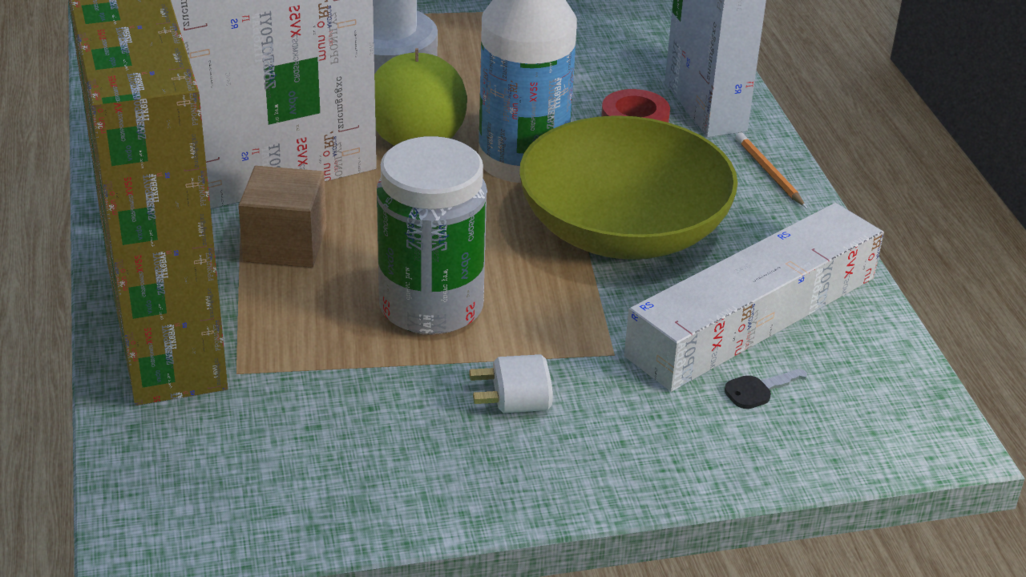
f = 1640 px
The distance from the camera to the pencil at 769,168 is 123.0 cm.
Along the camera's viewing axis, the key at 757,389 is 103.3 cm out.
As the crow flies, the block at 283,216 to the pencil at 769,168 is 37.4 cm.
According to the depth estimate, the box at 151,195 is 91.9 cm from the camera.
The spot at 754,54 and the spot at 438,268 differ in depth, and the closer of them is the spot at 438,268.
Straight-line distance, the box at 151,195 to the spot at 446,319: 22.3 cm.
